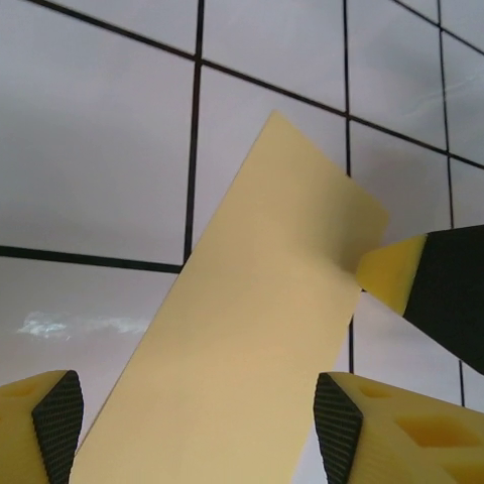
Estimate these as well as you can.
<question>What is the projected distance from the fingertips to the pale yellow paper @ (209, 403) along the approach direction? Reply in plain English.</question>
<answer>The fingertips would come level with the pale yellow paper @ (209, 403) after a forward move of 52mm.</answer>
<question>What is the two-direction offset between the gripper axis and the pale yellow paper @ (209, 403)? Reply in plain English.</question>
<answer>To center the pale yellow paper @ (209, 403) on the tool axis, the gripper moves 5mm right and 63mm down.</answer>
